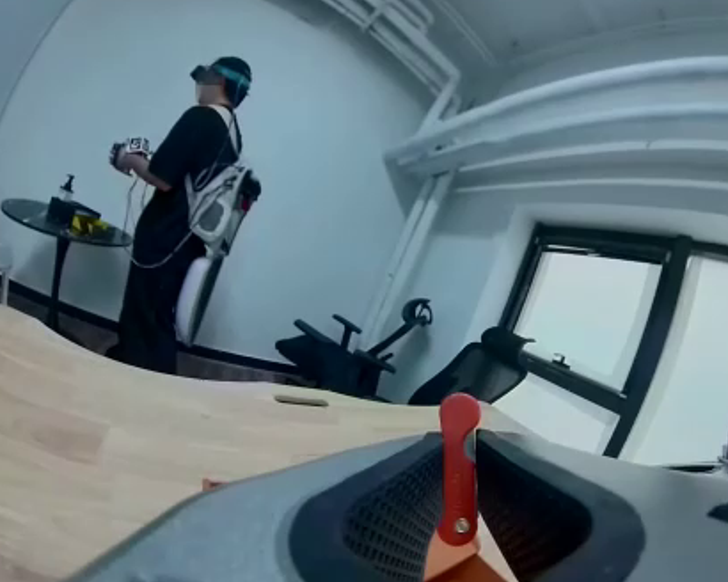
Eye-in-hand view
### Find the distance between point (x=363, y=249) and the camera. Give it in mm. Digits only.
2222

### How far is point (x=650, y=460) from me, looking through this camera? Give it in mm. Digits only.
609

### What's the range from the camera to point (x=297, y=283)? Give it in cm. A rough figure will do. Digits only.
207

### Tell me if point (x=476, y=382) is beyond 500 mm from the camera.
Yes

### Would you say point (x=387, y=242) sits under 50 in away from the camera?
No

